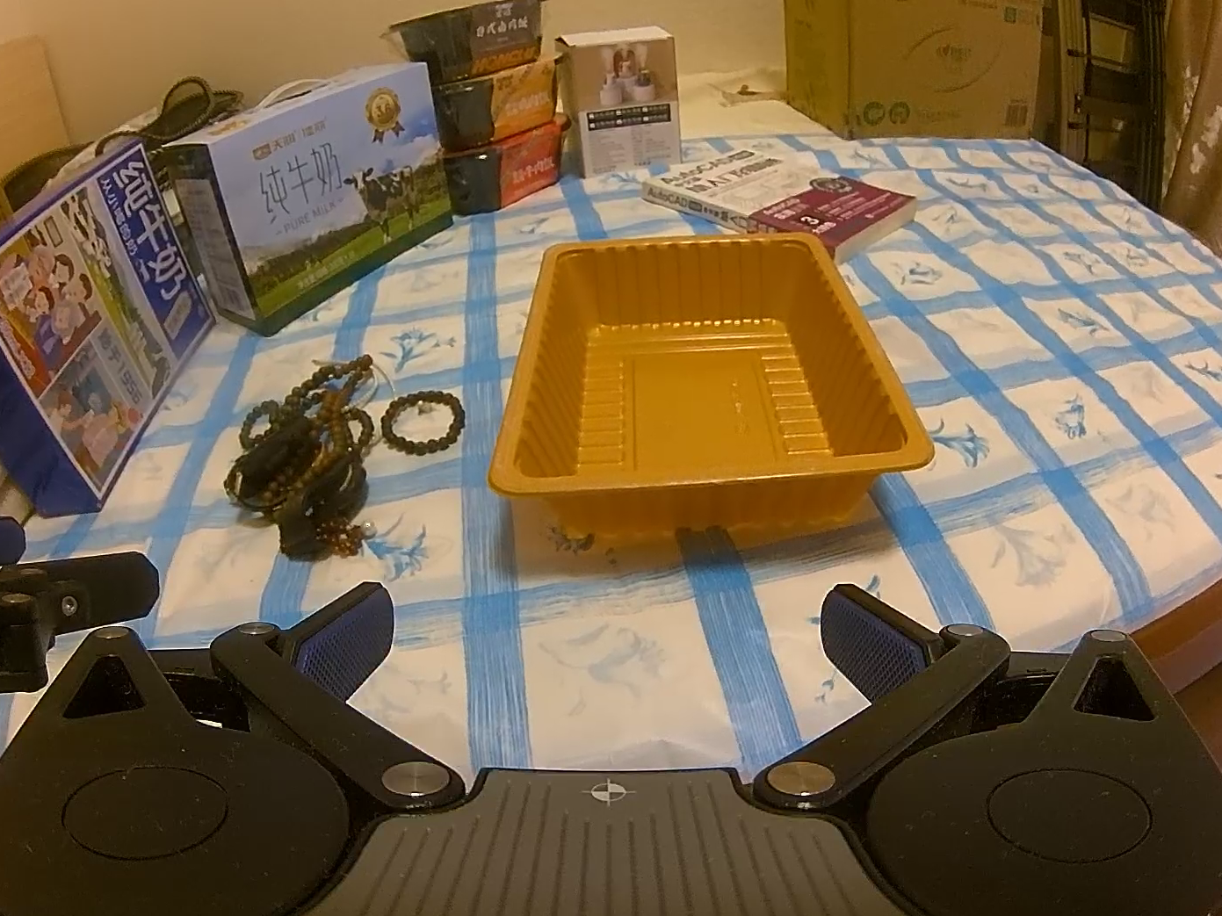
### Is a book in the frame?
yes

### Exceeds 50cm in width: the orange plastic tray seen at 521,475?
no

